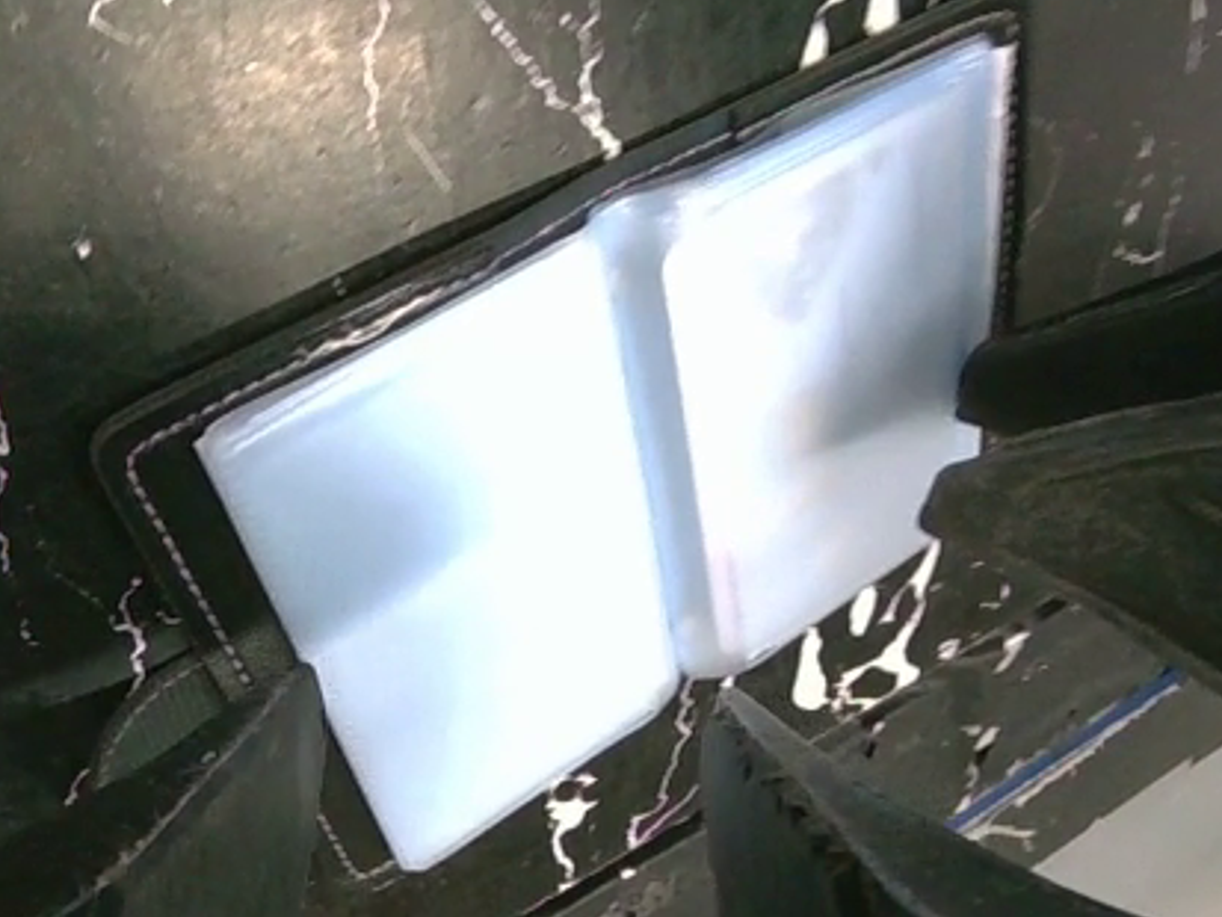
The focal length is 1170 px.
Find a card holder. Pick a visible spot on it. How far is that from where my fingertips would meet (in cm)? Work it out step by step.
Where the fingertips would meet: at (505, 700), depth ≈ 14.9 cm
Card holder: at (572, 471), depth ≈ 17.7 cm
Ahead = object depth - fingertip depth = 17.7 - 14.9 = 2.8 cm
Right of the fingertips ≈ 1.0 cm
Down from the fingertips ≈ -3.1 cm
Total distance = √(ahead² + right² + down²) = √(2.8² + 1.0² + (-3.1)²) = 4.3 cm
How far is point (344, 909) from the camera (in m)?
0.21
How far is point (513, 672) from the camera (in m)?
0.19
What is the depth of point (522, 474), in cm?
17.3
